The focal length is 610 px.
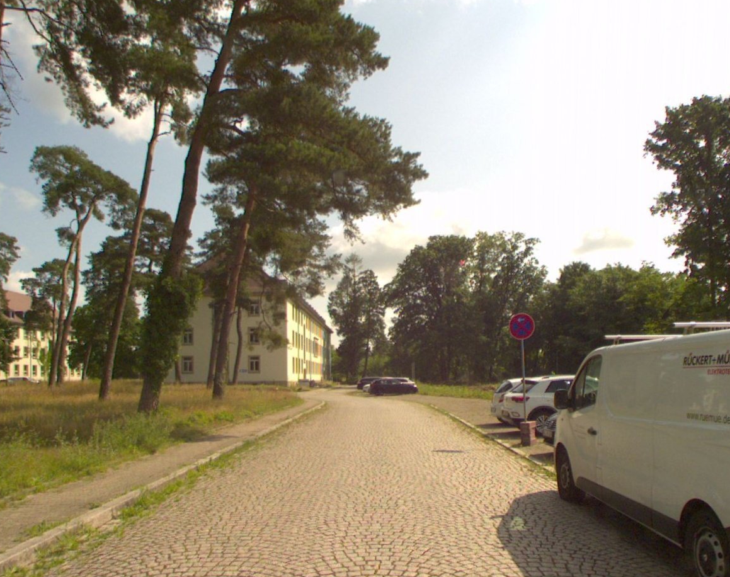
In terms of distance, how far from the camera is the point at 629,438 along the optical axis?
17.4 ft

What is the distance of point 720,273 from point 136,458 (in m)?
56.2

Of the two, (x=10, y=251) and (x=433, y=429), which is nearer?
(x=433, y=429)

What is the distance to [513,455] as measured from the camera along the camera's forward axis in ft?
39.6

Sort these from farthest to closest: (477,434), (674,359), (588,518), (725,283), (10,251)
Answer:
(10,251) → (725,283) → (477,434) → (588,518) → (674,359)

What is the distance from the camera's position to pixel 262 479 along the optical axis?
30.1ft

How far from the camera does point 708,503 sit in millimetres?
3916

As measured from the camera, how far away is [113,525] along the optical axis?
21.6 feet

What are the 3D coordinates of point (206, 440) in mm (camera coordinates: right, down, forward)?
(-3744, 3633, 14385)

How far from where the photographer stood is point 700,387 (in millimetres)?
4214

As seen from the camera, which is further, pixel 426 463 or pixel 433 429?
pixel 433 429

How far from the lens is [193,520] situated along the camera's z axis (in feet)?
21.2

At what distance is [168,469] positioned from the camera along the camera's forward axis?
33.0 ft

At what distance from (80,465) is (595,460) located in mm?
7640

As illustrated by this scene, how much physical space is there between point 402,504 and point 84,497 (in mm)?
4151

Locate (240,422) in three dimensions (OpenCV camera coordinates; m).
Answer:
(-3.98, 4.33, 19.57)

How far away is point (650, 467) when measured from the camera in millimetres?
4915

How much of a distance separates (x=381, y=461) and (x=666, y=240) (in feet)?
214

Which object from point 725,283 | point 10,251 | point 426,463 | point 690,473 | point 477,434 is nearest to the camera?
point 690,473

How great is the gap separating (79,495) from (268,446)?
632 cm

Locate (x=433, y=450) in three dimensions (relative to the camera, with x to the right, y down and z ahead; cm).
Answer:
(146, 337, 1240)

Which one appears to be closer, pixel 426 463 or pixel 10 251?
pixel 426 463

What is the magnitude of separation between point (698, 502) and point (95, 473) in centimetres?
864
